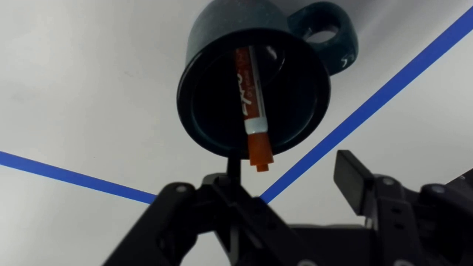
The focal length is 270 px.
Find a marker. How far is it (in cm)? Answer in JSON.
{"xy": [253, 96], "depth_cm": 19.9}
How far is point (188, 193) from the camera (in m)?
0.112
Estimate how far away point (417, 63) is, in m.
0.283
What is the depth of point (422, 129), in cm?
35.3
